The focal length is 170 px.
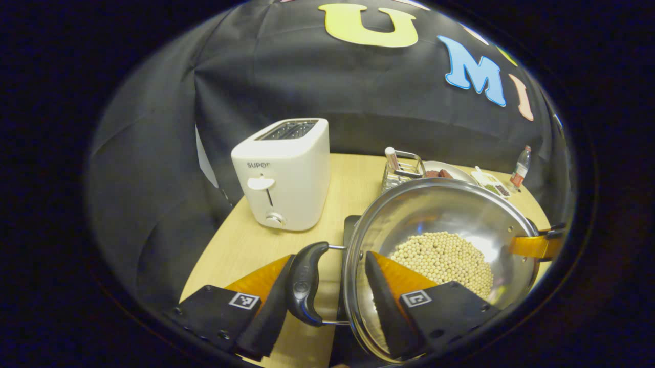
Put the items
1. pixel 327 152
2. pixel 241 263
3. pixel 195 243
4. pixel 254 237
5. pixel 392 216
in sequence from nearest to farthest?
pixel 392 216
pixel 241 263
pixel 254 237
pixel 327 152
pixel 195 243

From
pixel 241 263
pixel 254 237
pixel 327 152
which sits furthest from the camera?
pixel 327 152

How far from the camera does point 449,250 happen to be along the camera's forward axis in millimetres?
181

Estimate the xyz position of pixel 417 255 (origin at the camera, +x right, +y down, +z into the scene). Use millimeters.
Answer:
(124, 108, 185)

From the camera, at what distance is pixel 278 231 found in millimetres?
293

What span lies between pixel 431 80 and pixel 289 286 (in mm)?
637

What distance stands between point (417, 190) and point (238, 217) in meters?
0.343

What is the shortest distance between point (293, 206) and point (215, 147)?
1.748 feet

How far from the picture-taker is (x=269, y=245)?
0.867 ft

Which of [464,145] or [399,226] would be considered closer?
[399,226]

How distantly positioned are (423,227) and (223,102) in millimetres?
675

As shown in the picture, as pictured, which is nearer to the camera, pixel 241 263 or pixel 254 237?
pixel 241 263

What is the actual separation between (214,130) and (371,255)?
2.164ft

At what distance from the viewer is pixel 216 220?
540 millimetres

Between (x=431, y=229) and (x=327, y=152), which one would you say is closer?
(x=431, y=229)

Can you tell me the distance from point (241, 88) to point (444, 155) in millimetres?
759

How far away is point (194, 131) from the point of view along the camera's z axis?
411 millimetres

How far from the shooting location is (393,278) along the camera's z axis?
0.088m

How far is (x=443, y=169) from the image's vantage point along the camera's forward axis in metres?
0.411

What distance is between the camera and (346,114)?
17.92 inches

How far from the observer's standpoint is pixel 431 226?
0.697 ft

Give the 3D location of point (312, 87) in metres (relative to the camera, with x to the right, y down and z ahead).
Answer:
(-0.045, -0.332, 0.400)

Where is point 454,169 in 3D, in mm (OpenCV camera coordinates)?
(430, -65, 431)
